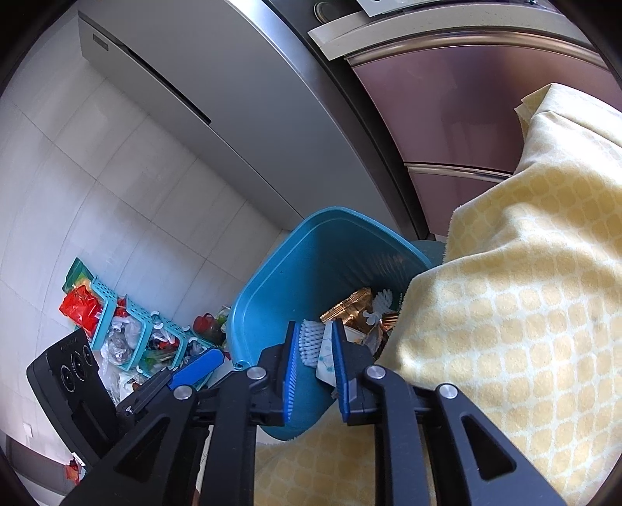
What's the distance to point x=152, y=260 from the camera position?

~108.3 centimeters

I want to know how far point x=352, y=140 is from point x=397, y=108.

~13.4 centimeters

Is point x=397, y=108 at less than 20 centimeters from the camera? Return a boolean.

False

